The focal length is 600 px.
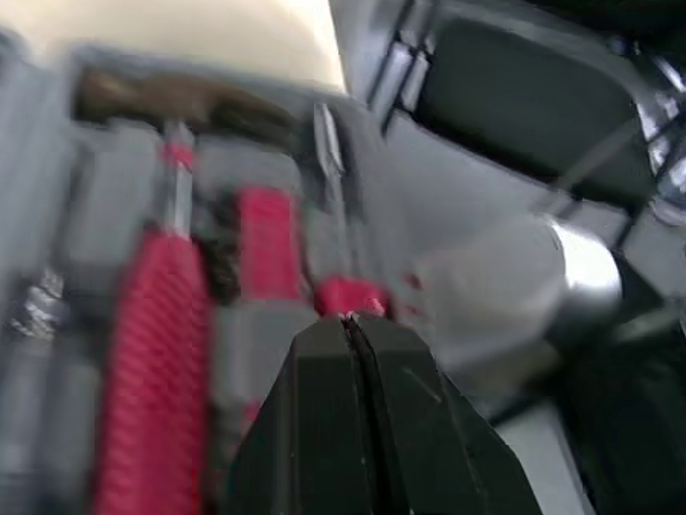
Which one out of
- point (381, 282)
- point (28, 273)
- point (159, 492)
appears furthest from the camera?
point (381, 282)

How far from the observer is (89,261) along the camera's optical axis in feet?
0.48

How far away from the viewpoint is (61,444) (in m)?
0.12

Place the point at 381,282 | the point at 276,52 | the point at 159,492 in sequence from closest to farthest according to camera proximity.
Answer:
the point at 159,492, the point at 381,282, the point at 276,52

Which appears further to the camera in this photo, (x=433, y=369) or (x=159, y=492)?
(x=159, y=492)

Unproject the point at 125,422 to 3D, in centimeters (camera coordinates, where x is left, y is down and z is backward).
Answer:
(4.6, 3.5, -12.3)

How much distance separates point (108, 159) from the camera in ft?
0.56

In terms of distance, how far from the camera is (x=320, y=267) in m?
0.17

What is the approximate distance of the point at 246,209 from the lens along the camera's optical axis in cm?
17.6

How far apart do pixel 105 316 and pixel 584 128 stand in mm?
904

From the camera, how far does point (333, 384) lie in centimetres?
7.0

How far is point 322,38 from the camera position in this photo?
0.31m

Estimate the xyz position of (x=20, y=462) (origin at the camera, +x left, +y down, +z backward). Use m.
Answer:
(0.064, 0.041, -0.112)

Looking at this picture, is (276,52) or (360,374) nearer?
(360,374)

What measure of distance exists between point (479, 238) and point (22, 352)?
0.29m

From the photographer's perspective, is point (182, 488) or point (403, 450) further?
point (182, 488)

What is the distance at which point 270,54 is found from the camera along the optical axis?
0.29 m

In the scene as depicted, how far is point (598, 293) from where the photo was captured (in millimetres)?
309

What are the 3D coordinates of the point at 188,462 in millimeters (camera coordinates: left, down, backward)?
(32, 43, -123)

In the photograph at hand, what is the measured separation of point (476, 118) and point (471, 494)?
846mm

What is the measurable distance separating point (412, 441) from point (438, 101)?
836 millimetres

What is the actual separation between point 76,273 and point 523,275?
0.819 ft

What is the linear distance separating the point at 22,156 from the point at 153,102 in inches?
2.00
